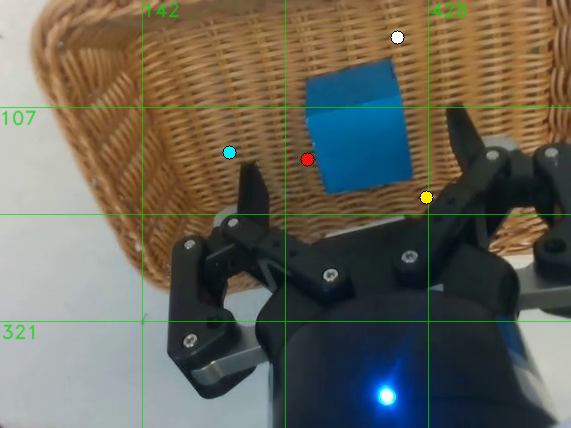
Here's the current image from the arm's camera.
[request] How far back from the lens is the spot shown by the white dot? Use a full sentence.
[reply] The spot shown by the white dot lies at roughly 0.305 m from the camera.
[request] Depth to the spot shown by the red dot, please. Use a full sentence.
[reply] The camera sees the spot shown by the red dot at a depth of 0.353 m.
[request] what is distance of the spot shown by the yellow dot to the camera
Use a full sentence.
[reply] In this image, the depth of the spot shown by the yellow dot is roughly 0.365 m.
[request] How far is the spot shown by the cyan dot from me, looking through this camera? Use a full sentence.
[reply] Measured from the camera, the spot shown by the cyan dot is 0.351 m away.
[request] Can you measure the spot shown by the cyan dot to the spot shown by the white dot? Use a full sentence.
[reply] The straight-line distance between the spot shown by the cyan dot and the spot shown by the white dot is 0.123 m.
